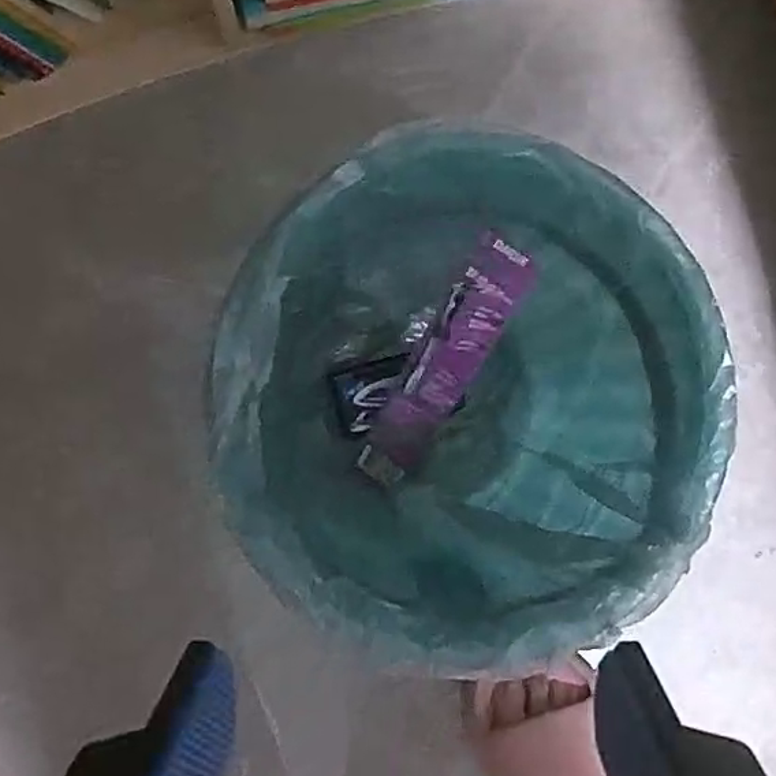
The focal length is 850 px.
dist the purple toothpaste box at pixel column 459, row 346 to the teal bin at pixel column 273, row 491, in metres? Roughly 0.190m in a straight line.
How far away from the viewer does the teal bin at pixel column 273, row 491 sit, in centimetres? The teal bin at pixel column 273, row 491 sits about 38.3cm away.
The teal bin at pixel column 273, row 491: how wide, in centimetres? 24.4cm, roughly.
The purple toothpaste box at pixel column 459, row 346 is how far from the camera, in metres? 0.524m.
